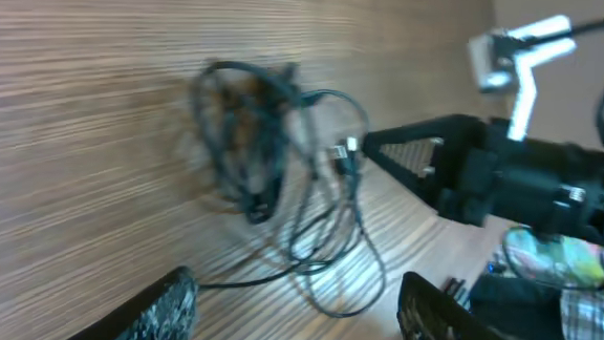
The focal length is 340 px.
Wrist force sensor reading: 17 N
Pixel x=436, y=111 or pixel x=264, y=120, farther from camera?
Pixel x=436, y=111.
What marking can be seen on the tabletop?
Blurry wood-grain streaks
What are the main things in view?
Dark cables, a wooden surface and a robot arm
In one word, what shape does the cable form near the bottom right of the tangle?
Loop
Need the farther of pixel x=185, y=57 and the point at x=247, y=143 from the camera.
The point at x=247, y=143.
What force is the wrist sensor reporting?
17 N
